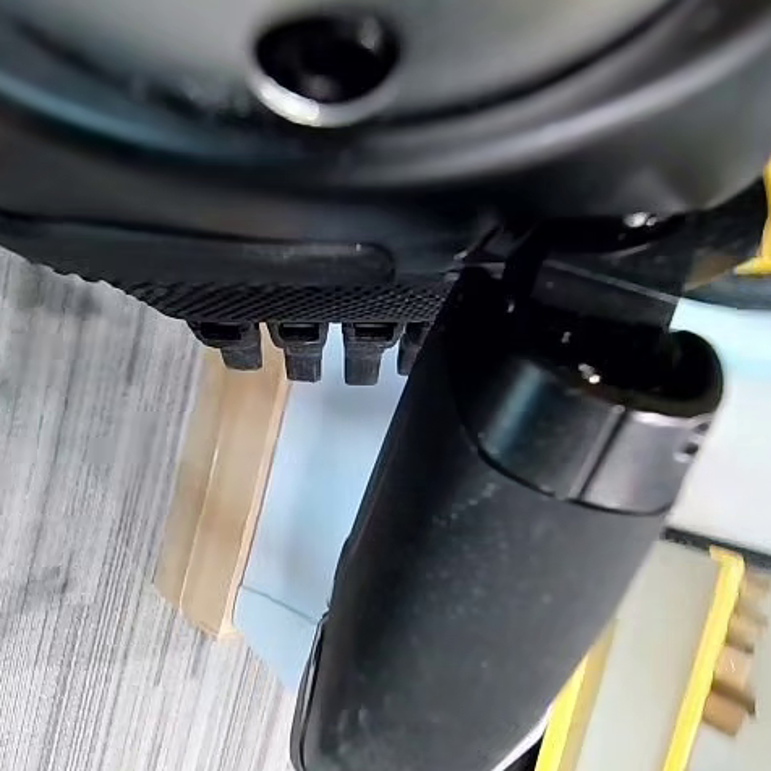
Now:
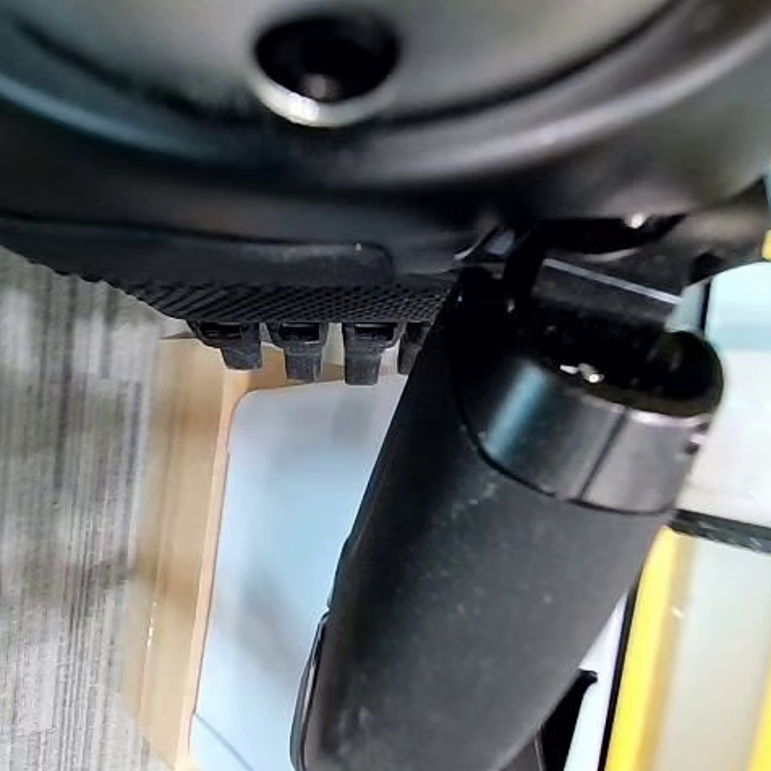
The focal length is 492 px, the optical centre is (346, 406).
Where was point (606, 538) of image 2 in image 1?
on the gripper
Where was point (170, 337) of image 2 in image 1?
hidden
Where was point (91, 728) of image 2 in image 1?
[125, 611]
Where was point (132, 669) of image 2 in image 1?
[168, 561]
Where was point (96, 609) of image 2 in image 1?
[145, 500]
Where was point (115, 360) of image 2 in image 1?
hidden
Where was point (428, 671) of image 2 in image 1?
on the gripper
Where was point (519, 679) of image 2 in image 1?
on the gripper
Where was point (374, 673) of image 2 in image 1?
on the gripper
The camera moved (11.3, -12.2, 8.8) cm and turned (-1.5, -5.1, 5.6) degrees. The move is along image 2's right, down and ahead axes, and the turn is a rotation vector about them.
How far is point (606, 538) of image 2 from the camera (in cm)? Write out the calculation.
In image 1: it moves with the camera, so can't triangulate
Depth ≈ 6.9 cm
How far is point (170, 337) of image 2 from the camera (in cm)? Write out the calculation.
In image 1: hidden, so can't triangulate
Depth ≈ 65.0 cm
